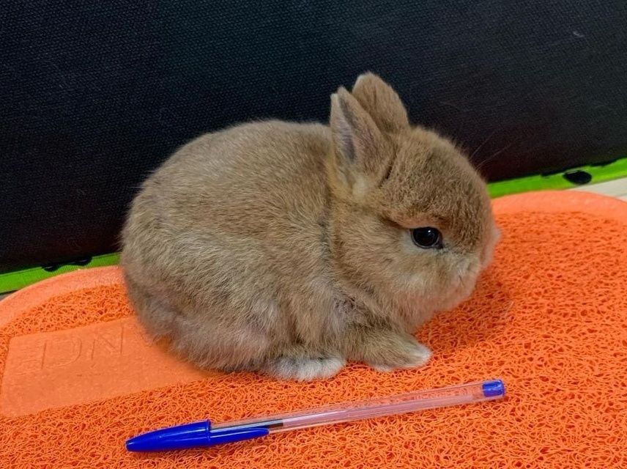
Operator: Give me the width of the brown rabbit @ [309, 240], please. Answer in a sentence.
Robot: The breadth of the brown rabbit @ [309, 240] is about 10.3 centimeters.
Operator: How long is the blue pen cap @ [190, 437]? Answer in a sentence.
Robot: The longest visible dimension of the blue pen cap @ [190, 437] is 5.6 centimeters.
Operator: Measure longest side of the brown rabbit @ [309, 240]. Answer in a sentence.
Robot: Measured along its longest side, the brown rabbit @ [309, 240] is about 14.9 centimeters.
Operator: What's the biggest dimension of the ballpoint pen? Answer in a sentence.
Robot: From one end to the other, the ballpoint pen is roughly 15.5 centimeters.
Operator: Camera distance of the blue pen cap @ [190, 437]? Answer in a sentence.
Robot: The camera sees the blue pen cap @ [190, 437] at a depth of 35.8 centimeters.
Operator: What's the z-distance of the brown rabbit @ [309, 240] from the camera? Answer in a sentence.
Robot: The brown rabbit @ [309, 240] has a depth from the camera of 36.4 centimeters.
